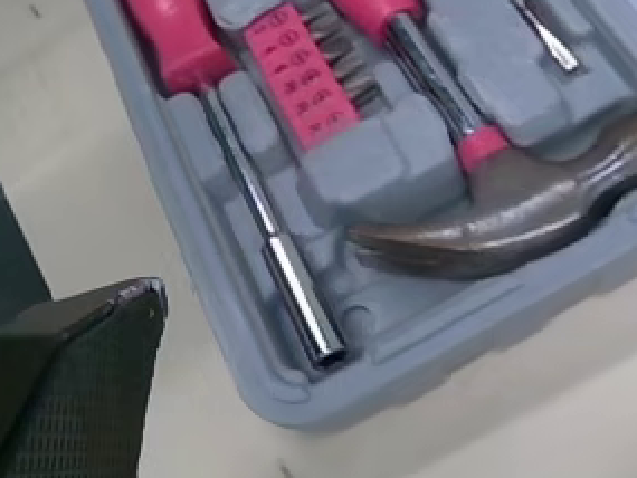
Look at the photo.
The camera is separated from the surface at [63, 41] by 0.288 metres.
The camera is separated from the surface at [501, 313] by 0.186 metres.
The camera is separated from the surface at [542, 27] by 0.217 metres.
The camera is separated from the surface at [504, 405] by 0.193 metres.
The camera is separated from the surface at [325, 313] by 0.203 metres.
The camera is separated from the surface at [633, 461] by 0.181 metres.
